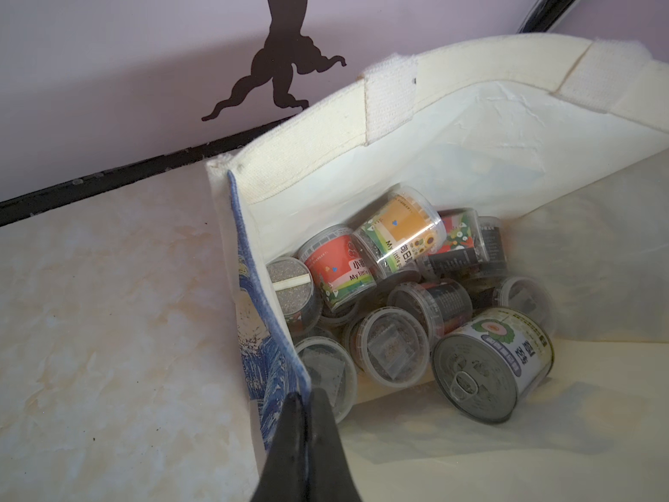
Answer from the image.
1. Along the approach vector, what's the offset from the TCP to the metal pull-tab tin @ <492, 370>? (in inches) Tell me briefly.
Still 4.5 inches.
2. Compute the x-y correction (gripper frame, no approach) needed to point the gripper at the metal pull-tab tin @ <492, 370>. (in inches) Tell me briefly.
The gripper should go 6.5 inches right and 4.4 inches down.
